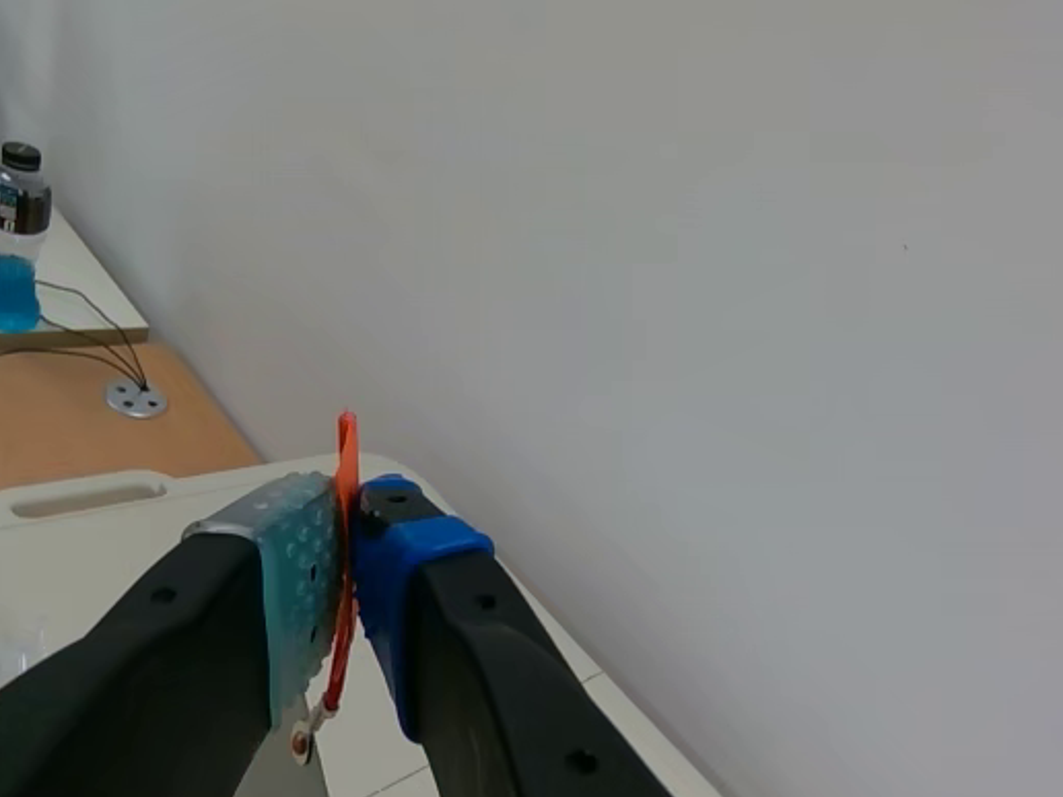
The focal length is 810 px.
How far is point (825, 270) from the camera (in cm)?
51.4
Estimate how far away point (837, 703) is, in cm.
56.1
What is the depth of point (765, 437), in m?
0.562
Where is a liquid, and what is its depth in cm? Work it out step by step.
Position in the image: (9, 303)
Edge pixels: (10, 256), (10, 332)
Apparent size = 332 - 256 = 76 px
Real size ≈ 9.3 cm
Distance from the camera = focal length × real size / apparent size = 810 × 9.3 / 76 = 99.1 cm
